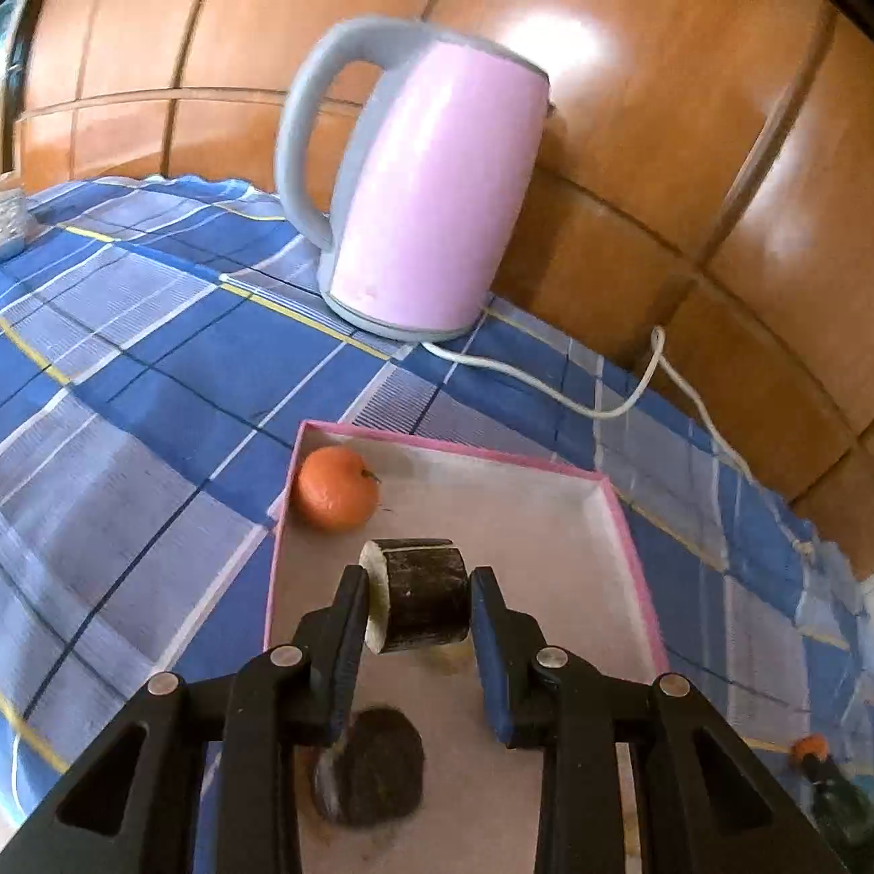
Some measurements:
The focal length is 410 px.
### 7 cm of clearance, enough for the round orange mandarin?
Yes.

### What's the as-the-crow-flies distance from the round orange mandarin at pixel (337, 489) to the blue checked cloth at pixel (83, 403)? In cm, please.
18.2

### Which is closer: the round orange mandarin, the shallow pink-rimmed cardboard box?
round orange mandarin

